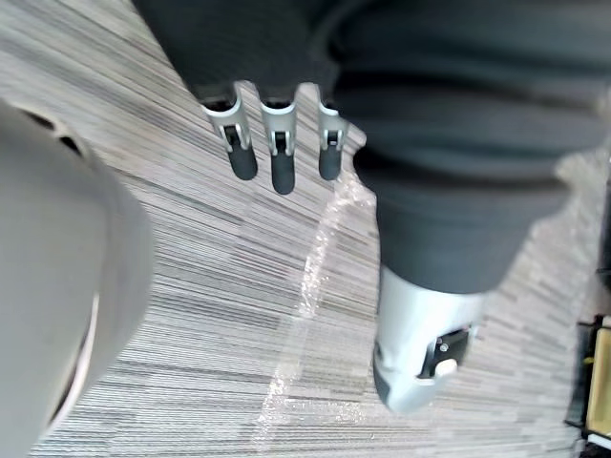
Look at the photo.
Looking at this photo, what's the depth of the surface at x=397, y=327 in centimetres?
8.4cm
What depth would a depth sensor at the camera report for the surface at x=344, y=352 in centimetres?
67.7cm
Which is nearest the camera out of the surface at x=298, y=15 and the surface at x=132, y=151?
The surface at x=298, y=15
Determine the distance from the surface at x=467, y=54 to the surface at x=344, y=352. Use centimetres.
70.3cm
